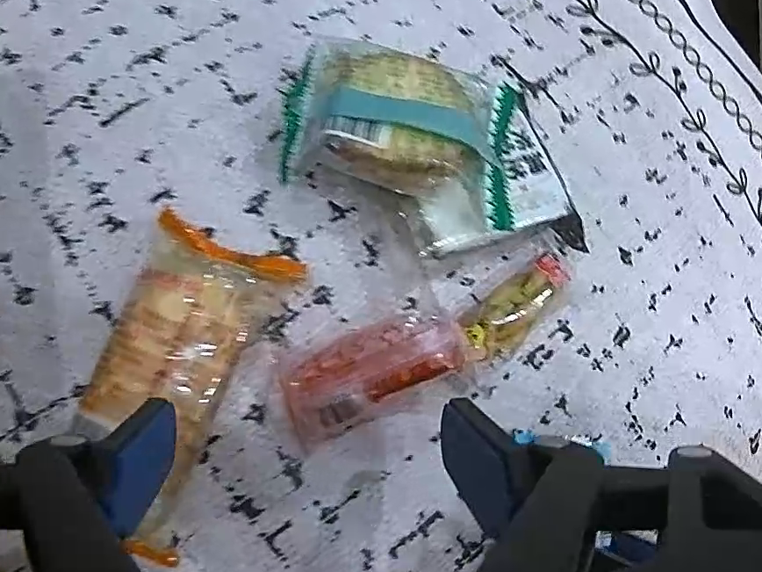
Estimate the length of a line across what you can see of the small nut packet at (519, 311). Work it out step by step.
Real size ~ 2.0 cm
Edge pixels: (492, 285), (534, 326)
Size in pixels = sqrt((534 - 492)**2 + (326 - 285)**2) = 59 px
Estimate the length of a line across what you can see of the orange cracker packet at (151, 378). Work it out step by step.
Real size ~ 3.8 cm
Edge pixels: (99, 356), (218, 407)
Size in pixels = sqrt((218 - 99)**2 + (407 - 356)**2) = 129 px
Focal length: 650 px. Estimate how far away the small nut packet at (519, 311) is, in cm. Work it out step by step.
Distance from the camera = focal length * real size / size in pixels = 650 * 2.0 / 59 = 22.0 cm
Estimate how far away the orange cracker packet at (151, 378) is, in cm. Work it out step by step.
Distance from the camera = focal length * real size / size in pixels = 650 * 3.8 / 129 = 19.1 cm
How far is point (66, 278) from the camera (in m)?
0.22
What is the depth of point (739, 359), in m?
0.23
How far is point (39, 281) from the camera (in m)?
0.22
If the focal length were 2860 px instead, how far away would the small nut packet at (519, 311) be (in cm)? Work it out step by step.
Distance from the camera = focal length * real size / size in pixels = 2860 * 2.0 / 59 = 96.9 cm
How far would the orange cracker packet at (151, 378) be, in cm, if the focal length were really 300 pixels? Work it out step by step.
Distance from the camera = focal length * real size / size in pixels = 300 * 3.8 / 129 = 8.8 cm
